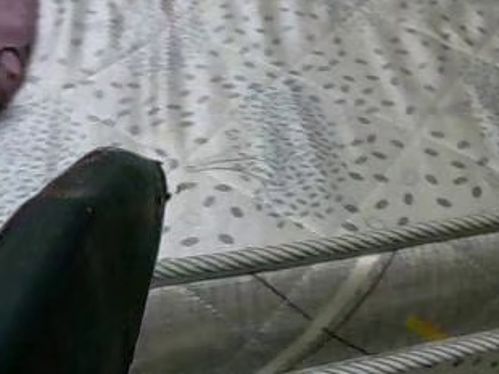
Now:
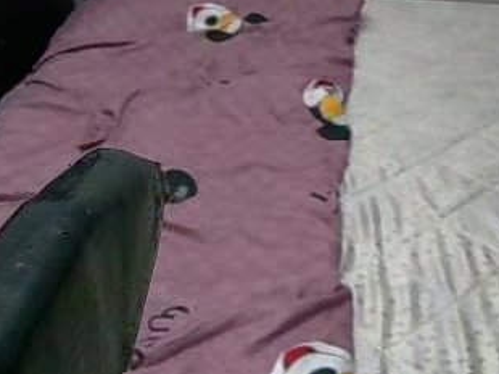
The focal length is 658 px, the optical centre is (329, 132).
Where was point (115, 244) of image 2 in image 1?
on the gripper
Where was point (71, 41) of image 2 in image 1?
out of view
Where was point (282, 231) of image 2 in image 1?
out of view
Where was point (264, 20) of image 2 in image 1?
out of view
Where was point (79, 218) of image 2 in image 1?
on the gripper
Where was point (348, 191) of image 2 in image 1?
out of view
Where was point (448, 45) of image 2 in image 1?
out of view
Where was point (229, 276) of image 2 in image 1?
out of view
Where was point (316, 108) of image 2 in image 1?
out of view
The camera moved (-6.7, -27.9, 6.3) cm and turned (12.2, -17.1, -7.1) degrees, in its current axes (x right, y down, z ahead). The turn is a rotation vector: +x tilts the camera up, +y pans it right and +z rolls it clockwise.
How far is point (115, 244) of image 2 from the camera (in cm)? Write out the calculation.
Same point in image 1: it moves with the camera, so can't triangulate
Estimated depth ≈ 8.1 cm
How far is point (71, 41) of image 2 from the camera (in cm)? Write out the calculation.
Same point in image 1: out of view, so can't triangulate
Estimated depth ≈ 102.3 cm
